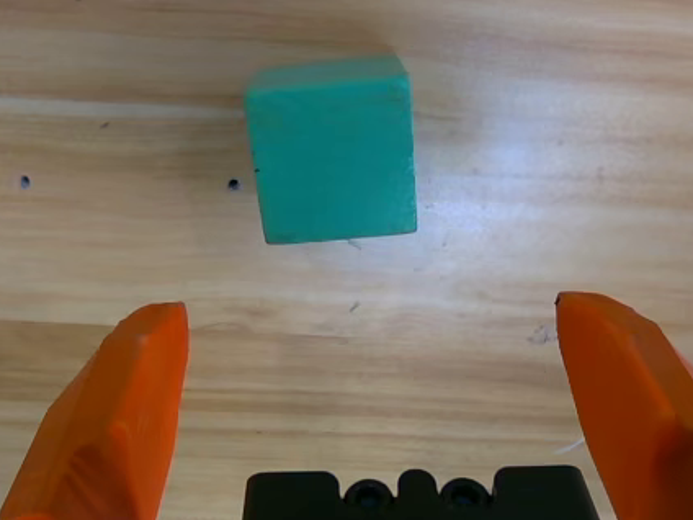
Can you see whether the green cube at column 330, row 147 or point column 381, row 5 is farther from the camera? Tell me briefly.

Point column 381, row 5, I'd say.

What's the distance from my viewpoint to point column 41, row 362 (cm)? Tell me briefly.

Its depth is about 23.3 cm.

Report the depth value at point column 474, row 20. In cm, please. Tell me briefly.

I'd estimate 18.7 cm.

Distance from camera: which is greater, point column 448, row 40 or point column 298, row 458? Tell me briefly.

Point column 298, row 458 is further.

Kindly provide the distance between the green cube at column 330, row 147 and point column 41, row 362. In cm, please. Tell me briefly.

That's roughly 14.7 cm.

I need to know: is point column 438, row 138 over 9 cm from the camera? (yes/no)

Yes

